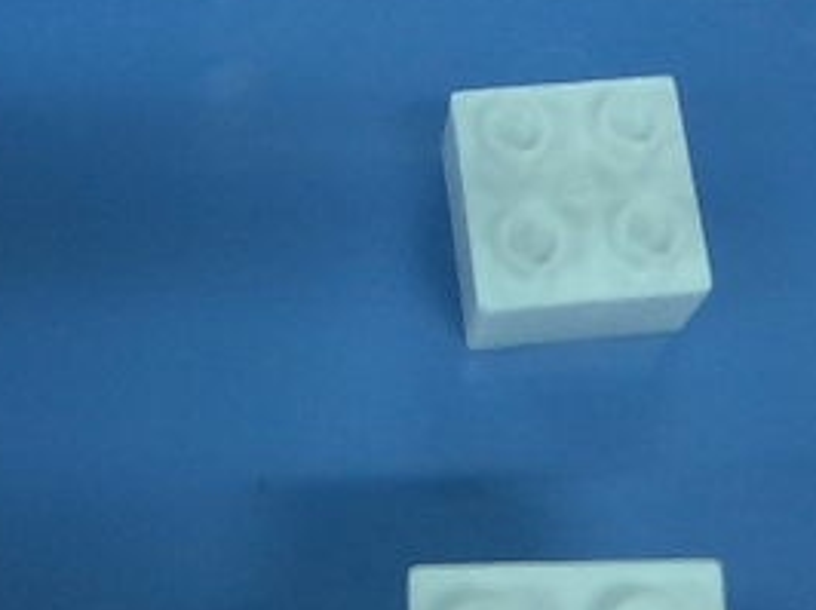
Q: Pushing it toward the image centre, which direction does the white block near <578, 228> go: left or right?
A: left
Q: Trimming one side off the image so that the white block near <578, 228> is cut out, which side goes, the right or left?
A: right
